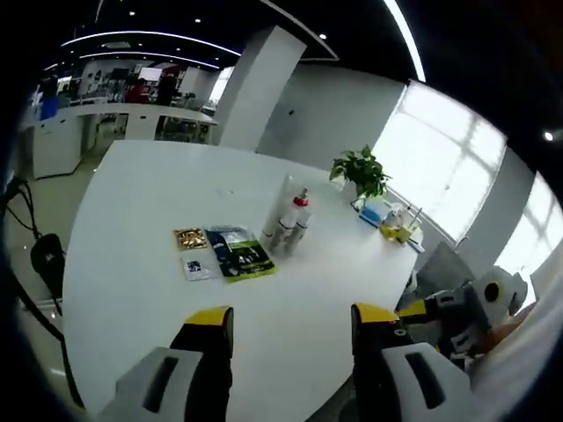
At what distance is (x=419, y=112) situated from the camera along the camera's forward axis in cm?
178.4

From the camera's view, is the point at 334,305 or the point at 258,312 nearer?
the point at 258,312

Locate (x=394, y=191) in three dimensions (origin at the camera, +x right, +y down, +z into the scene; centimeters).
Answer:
(142.7, -43.0, 222.2)

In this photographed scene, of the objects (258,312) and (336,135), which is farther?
(336,135)

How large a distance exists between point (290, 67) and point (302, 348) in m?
3.207

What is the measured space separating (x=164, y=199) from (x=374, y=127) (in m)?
2.739

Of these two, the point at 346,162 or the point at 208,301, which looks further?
the point at 346,162

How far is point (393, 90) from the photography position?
191.9cm

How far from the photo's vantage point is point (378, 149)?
230.4 centimetres

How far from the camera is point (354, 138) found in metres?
2.449

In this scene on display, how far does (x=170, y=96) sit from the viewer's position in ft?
8.747

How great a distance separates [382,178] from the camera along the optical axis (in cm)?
110.4

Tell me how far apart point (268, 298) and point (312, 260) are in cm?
18.4

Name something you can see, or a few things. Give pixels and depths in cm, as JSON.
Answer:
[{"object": "white table", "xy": [132, 264], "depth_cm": 22.2}, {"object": "small white card", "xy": [198, 266], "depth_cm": 29.6}, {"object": "potted plant", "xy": [361, 171], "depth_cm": 107.7}]

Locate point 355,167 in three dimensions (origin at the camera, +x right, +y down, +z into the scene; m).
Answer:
(0.415, -0.347, 1.080)

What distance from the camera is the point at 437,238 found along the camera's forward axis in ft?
5.918

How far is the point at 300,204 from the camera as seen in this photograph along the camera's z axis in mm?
410

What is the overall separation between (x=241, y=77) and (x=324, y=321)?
2.908 metres
